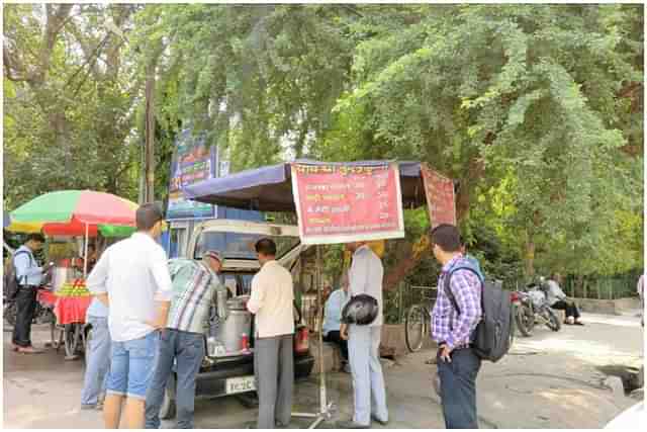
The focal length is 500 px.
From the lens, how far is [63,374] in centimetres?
675

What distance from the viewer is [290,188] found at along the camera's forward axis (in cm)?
568

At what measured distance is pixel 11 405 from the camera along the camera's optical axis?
17.6 feet

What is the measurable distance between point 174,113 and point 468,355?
15.5 ft

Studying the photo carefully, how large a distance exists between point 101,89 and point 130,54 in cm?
769

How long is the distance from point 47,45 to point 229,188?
10.3 metres

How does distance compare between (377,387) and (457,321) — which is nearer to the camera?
(457,321)

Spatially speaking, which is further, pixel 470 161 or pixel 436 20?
pixel 470 161

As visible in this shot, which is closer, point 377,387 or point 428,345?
point 377,387

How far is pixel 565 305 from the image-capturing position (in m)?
14.0

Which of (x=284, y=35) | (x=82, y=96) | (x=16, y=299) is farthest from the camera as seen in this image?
(x=82, y=96)

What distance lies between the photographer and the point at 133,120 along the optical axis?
12.8m

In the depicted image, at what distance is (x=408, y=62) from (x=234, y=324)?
294 centimetres

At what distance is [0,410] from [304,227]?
288 centimetres

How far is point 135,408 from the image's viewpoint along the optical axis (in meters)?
3.80

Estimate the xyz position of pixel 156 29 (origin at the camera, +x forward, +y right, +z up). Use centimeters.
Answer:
(594, -198, 220)

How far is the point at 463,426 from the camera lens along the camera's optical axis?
3398 millimetres

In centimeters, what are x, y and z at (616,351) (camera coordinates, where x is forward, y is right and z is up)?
(983, 572, -265)

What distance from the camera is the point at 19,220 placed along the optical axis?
21.9 ft

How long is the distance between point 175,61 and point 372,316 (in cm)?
389

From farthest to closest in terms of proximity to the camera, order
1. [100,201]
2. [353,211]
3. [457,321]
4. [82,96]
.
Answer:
[82,96] > [100,201] > [353,211] > [457,321]

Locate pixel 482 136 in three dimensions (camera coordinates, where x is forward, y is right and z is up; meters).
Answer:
(4.34, 1.37, 0.69)

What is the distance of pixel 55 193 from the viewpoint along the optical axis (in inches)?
277
